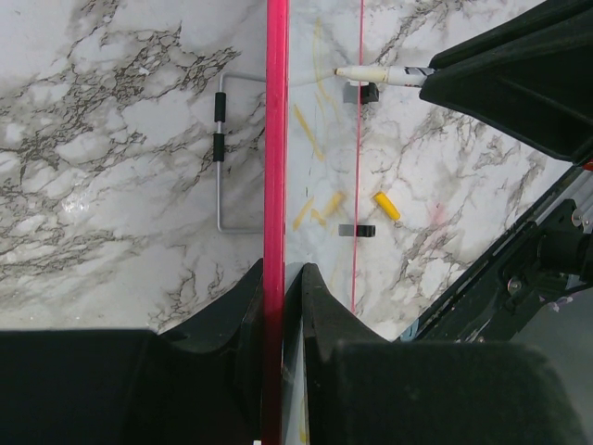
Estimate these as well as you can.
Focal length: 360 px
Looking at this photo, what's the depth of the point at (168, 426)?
about 45 millimetres
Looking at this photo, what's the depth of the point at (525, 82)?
about 164 millimetres
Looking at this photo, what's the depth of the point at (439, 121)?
about 463 millimetres
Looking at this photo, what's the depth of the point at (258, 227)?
about 368 millimetres
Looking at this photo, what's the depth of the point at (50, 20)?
about 284 millimetres
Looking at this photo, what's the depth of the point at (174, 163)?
about 330 millimetres
